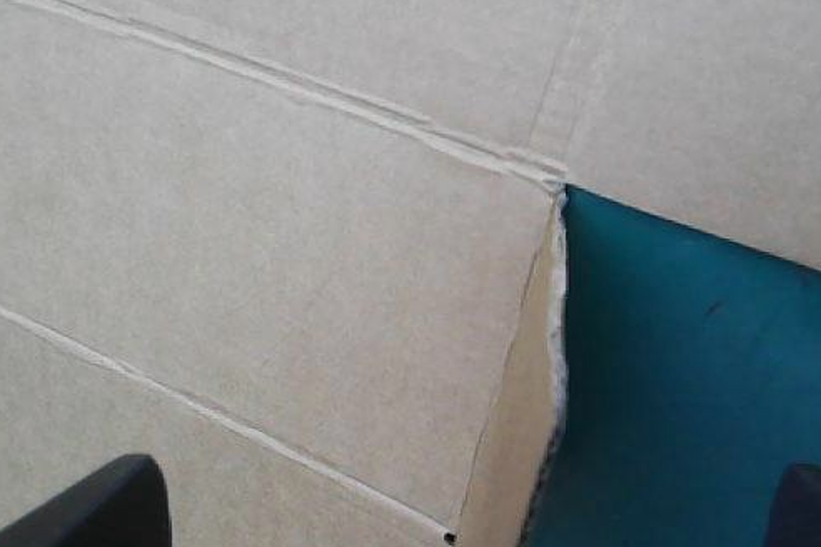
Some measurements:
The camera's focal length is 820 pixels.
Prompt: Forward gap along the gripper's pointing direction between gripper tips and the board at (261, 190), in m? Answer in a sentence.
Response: Along where the gripper points, the separation between its tips and the board at (261, 190) is 0.109 metres.

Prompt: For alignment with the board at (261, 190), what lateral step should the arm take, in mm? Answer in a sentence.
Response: Centering the tool tip on the board at (261, 190) calls for a sideways translation of 54 millimetres left.

